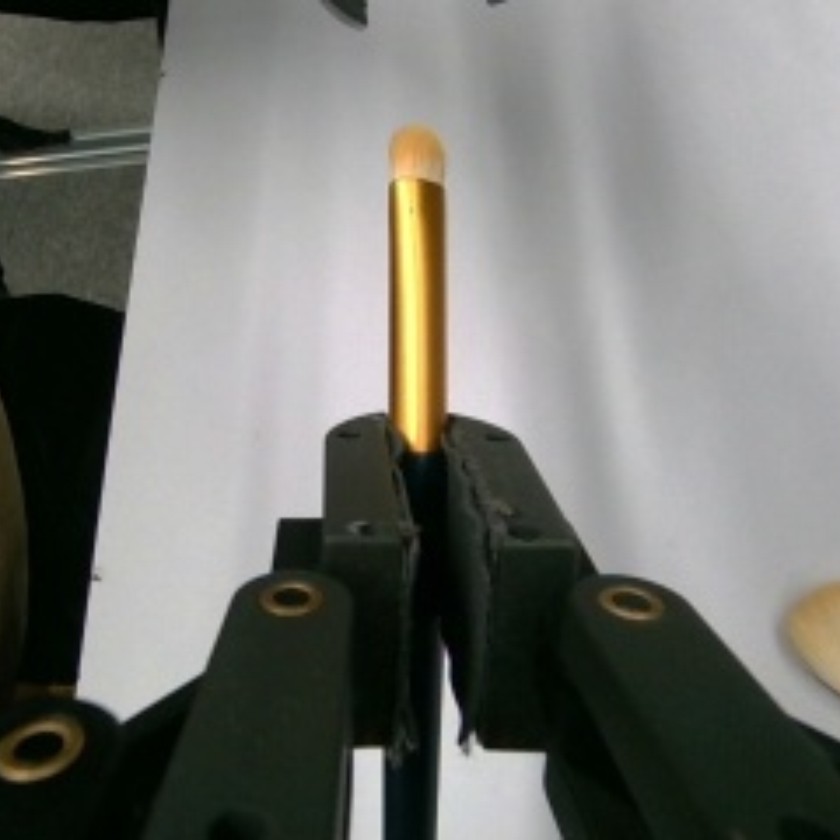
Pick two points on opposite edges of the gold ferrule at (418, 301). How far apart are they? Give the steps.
Real size ≈ 3.1 cm
Endpoints: (418, 180), (418, 453)
Apparent size = 453 - 180 = 273 px
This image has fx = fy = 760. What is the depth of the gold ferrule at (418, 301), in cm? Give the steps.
Distance = focal length × real size / apparent size = 760 × 3.1 / 273 = 8.6 cm
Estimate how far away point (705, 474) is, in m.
0.196
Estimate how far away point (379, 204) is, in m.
0.256
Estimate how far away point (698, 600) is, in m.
0.182
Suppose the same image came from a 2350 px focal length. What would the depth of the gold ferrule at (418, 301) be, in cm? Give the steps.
Distance = focal length × real size / apparent size = 2350 × 3.1 / 273 = 26.7 cm
